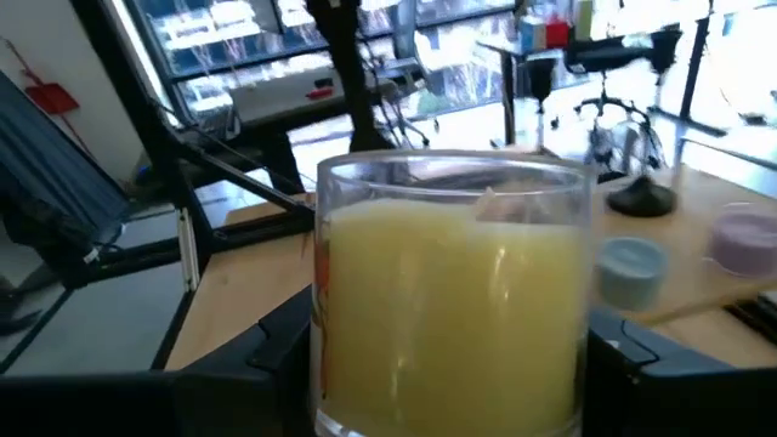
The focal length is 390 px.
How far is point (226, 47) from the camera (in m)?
3.313
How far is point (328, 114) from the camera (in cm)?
111.5
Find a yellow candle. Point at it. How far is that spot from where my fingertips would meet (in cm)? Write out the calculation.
Where the fingertips would meet: at (434, 285), depth ≈ 10.9 cm
Yellow candle: at (452, 302), depth ≈ 5.7 cm
Forward = object depth - fingertip depth = 5.7 - 10.9 = -5.2 cm
Right of the fingertips ≈ -0.2 cm
Down from the fingertips ≈ -0.6 cm
Total distance = √(forward² + right² + down²) = √((-5.2)² + (-0.2)² + (-0.6)²) = 5.2 cm
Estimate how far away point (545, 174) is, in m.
0.062
